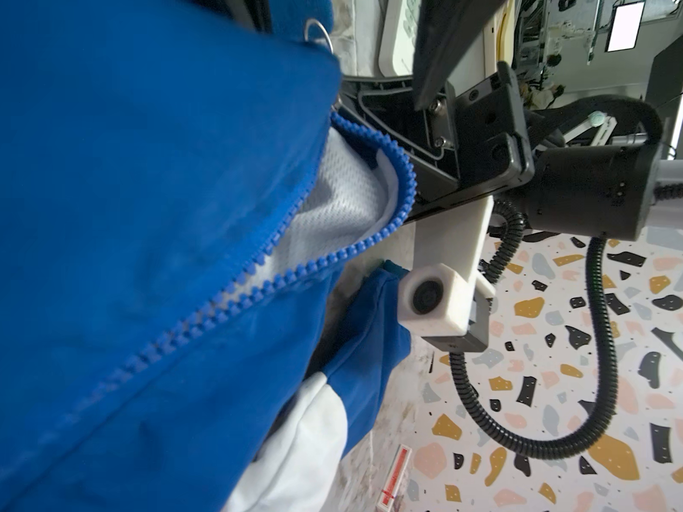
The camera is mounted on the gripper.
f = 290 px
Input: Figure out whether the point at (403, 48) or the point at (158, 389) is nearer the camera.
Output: point at (158, 389)
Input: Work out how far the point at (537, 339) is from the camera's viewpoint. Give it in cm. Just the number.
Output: 57.3
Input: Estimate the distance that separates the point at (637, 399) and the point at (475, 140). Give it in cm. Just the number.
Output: 60.9
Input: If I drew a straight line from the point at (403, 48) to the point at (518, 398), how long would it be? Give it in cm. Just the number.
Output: 58.9
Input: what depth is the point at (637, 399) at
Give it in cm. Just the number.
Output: 47.8
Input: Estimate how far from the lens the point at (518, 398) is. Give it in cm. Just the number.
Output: 54.1
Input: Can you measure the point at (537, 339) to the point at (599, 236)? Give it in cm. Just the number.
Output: 48.0
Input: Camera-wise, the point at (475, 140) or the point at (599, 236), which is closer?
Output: point at (475, 140)
